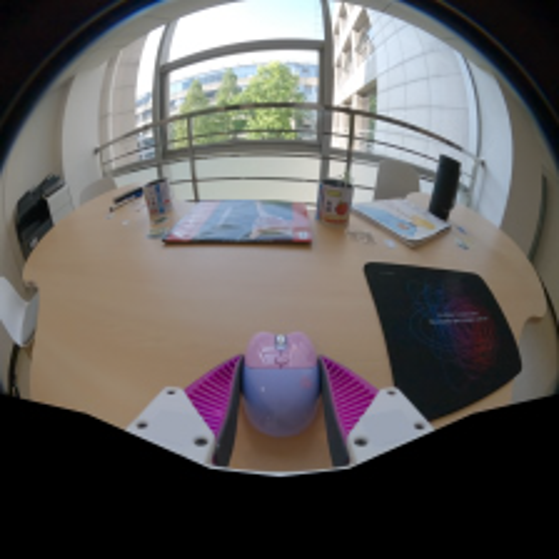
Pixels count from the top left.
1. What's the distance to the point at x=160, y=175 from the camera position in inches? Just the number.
69.1
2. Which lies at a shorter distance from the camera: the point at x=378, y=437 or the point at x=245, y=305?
point at x=378, y=437
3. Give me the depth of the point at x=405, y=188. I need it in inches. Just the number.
44.1
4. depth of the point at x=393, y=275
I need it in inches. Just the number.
12.0
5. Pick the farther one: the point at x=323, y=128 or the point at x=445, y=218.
point at x=323, y=128
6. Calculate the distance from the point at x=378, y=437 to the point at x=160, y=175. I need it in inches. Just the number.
92.5
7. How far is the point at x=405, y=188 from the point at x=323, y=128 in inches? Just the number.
31.0
